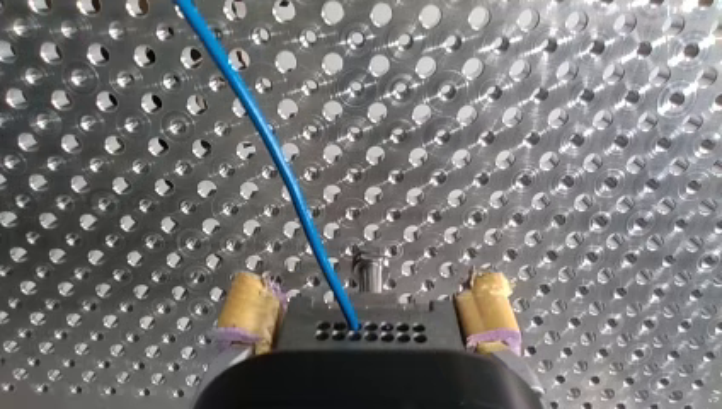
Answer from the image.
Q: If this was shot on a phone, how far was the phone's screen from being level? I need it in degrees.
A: 24
